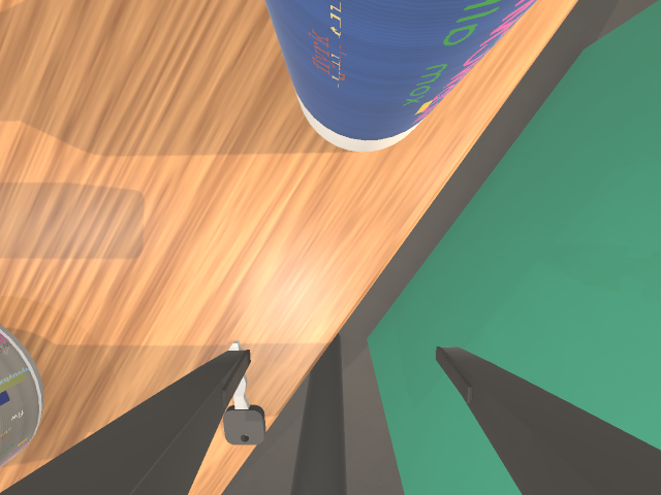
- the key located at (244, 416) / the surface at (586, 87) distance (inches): 35.3
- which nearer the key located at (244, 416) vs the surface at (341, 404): key located at (244, 416)
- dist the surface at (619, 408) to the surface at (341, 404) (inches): 16.8
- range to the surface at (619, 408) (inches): 8.7
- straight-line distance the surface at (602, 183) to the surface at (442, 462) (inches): 19.5
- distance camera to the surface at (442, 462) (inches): 13.2
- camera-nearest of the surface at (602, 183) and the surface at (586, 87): surface at (602, 183)
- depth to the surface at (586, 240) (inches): 13.3
